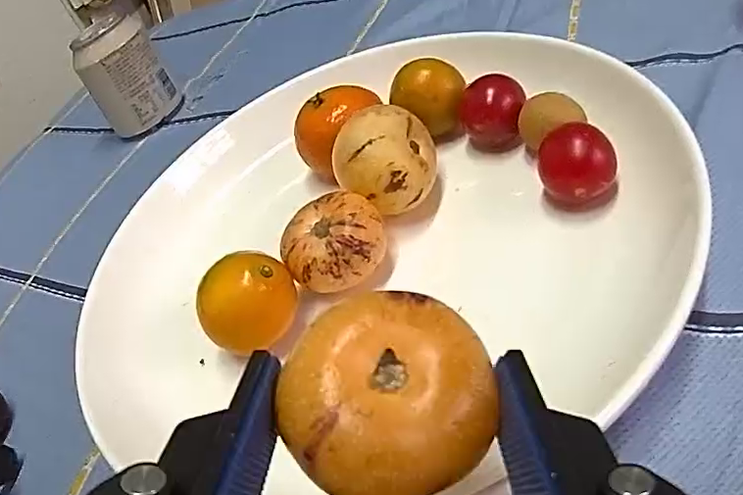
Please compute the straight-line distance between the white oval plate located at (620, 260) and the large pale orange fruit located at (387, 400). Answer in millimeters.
~128 millimeters.
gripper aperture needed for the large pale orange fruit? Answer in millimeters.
~41 millimeters.
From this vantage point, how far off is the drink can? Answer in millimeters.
~414 millimeters.
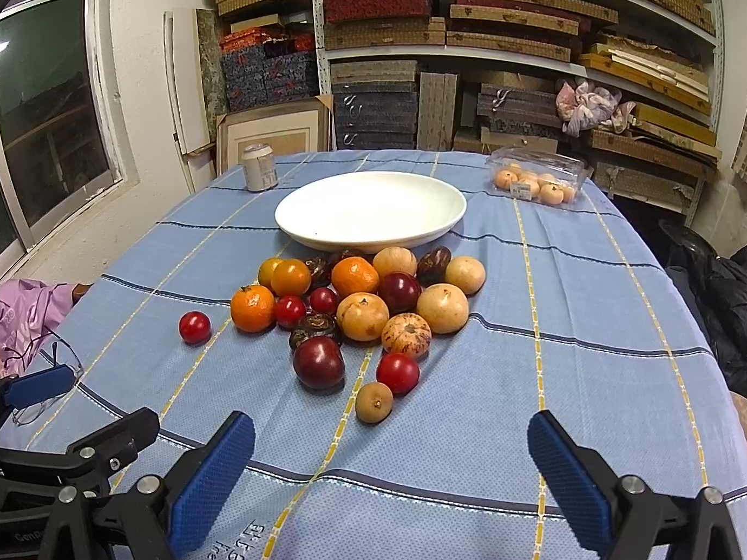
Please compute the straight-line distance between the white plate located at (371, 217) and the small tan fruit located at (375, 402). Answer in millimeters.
~309 millimeters.
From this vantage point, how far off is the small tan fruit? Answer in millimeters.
~220 millimeters.
